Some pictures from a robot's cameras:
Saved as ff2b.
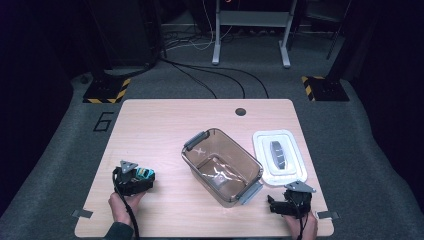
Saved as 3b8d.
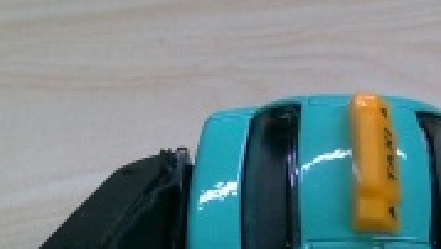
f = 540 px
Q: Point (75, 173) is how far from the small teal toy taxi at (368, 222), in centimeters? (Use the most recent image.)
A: 10.8 centimeters
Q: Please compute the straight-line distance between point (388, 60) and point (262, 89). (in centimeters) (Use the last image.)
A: 4.2 centimeters
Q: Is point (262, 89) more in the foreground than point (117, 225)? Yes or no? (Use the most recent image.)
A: No
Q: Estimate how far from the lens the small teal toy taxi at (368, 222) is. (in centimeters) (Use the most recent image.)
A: 6.7 centimeters
